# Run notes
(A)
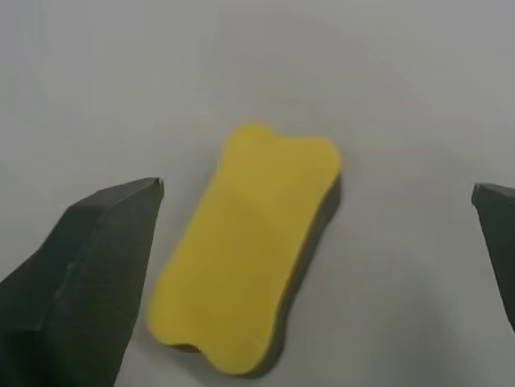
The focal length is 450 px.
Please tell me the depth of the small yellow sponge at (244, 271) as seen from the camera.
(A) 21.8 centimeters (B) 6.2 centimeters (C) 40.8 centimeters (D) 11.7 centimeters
(D)
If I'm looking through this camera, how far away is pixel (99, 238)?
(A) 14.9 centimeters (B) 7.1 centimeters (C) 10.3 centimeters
(B)
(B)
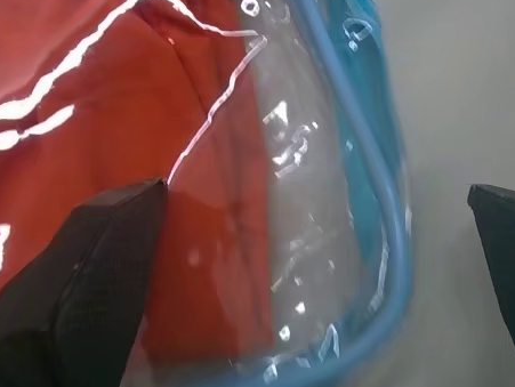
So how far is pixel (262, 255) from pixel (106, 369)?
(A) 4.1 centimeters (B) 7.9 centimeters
(A)
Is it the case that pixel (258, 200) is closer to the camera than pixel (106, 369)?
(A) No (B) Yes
(A)
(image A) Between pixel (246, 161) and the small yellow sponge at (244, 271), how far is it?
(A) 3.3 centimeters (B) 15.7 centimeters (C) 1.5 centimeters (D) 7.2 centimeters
(A)
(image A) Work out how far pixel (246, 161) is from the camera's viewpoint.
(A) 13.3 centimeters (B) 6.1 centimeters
(A)
